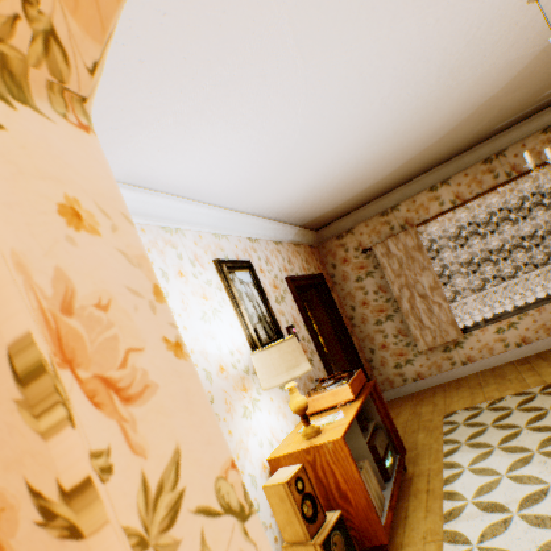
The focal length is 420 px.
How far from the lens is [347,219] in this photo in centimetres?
730

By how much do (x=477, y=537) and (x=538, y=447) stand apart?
126 cm

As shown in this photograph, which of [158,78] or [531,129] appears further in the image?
[531,129]

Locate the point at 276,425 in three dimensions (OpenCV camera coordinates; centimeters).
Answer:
(0, 131, 353)

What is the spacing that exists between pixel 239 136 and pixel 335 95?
29.3 inches

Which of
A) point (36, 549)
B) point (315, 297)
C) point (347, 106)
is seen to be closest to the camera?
point (36, 549)

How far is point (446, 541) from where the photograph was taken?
2757 millimetres

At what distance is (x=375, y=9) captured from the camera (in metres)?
2.47

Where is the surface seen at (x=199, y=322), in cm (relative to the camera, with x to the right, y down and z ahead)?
(-59, 38, 322)

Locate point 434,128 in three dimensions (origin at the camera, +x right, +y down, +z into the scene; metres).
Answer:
(1.74, -1.57, 4.92)

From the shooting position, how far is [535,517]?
266cm

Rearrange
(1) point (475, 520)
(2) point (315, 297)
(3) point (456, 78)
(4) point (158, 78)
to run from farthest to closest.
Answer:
1. (2) point (315, 297)
2. (3) point (456, 78)
3. (1) point (475, 520)
4. (4) point (158, 78)

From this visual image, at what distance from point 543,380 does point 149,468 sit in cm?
586

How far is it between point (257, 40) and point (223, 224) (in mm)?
2203

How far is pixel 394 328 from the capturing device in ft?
23.4

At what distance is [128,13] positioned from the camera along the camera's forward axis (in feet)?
5.82

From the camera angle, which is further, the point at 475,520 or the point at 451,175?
the point at 451,175

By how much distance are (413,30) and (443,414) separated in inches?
173

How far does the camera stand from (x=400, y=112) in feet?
13.2

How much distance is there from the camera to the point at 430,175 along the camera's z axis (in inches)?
269

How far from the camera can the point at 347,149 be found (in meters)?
4.33

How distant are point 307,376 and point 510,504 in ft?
7.32

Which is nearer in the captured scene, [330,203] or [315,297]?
[330,203]
